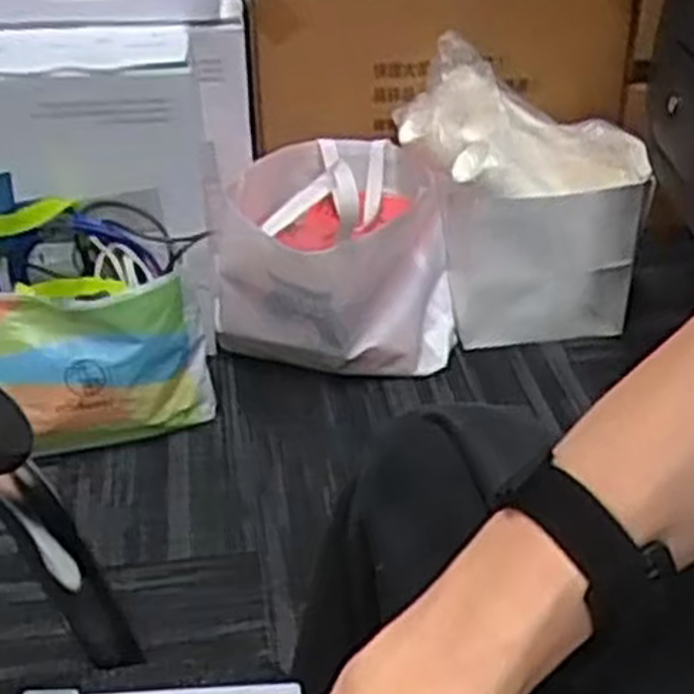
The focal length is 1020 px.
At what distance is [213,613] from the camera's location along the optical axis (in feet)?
3.78

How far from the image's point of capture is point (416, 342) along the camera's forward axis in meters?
1.52

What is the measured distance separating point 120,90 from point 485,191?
0.52 metres

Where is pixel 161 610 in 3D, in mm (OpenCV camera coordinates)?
(-209, 298, 1143)

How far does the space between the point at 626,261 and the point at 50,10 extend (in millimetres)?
881

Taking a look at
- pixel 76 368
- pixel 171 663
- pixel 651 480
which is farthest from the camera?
pixel 76 368

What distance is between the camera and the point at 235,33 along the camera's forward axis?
4.599ft

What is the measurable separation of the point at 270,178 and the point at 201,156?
0.11 meters

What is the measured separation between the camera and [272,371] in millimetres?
1541

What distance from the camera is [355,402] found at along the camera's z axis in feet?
4.85

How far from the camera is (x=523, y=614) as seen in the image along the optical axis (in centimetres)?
33.7

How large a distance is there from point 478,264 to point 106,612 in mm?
1099

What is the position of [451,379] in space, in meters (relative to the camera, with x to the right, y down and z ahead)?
(0.156, 0.049, 1.520)

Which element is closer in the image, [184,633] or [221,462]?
[184,633]

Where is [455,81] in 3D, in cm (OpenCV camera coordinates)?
(15.4, -37.5, 145.4)

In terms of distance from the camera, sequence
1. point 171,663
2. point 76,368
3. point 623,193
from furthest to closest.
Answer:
1. point 623,193
2. point 76,368
3. point 171,663

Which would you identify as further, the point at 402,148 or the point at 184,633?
the point at 402,148

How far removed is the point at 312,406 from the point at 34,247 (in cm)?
43.8

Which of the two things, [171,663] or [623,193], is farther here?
[623,193]

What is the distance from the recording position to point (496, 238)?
4.907 ft

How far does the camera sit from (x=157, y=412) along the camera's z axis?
1.38 meters

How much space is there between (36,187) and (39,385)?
0.29 metres

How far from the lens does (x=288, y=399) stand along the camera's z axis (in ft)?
4.83
